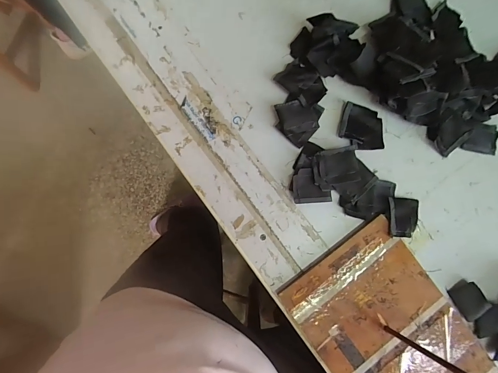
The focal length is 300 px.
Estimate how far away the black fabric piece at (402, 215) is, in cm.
40.9
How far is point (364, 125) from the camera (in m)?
0.420
